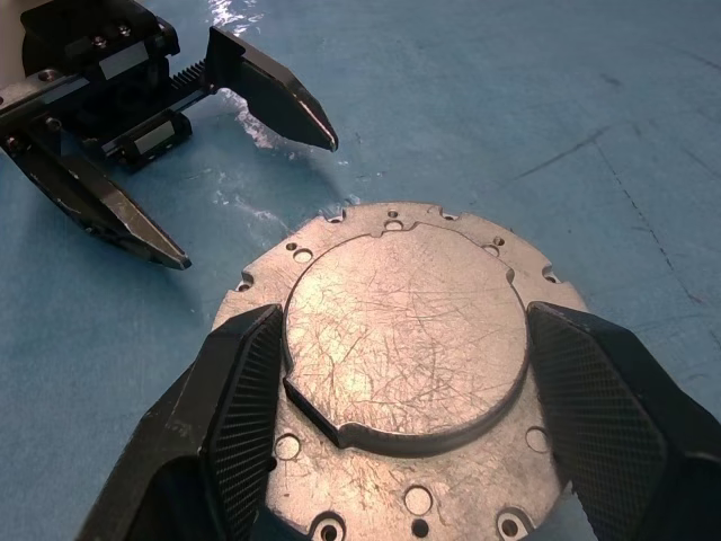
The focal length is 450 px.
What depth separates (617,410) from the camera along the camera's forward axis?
69mm

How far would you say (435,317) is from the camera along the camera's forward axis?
103 mm

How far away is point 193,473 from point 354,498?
0.035m

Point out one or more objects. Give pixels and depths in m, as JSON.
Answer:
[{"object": "lid", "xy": [407, 327], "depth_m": 0.102}]

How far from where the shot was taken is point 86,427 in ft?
0.419

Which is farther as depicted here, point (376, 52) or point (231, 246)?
point (376, 52)

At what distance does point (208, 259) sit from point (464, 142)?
4.83 inches

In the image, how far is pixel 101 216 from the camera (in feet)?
0.462

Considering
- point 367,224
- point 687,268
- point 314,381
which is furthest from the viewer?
point 687,268

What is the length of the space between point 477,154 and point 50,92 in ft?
0.533

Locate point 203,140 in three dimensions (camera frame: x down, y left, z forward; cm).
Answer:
(-6.1, 7.1, 20.2)

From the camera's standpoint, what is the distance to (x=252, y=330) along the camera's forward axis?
0.293 feet

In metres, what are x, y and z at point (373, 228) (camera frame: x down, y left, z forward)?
(-0.013, -0.005, 0.128)

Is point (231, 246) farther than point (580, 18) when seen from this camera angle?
No

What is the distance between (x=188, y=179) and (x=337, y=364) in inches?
5.05

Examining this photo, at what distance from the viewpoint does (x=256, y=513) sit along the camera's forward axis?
79 millimetres

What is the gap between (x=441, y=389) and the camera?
0.301 ft

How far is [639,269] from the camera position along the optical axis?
16.6 cm
